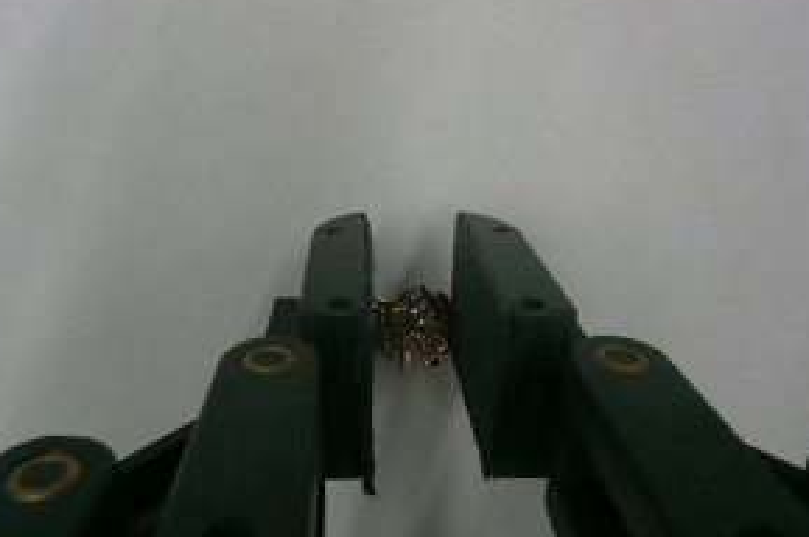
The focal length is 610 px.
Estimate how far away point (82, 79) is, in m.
0.113
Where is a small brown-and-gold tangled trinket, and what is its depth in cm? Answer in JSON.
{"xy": [412, 317], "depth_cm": 9.9}
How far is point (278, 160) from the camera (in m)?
0.112
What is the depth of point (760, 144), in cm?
11.3
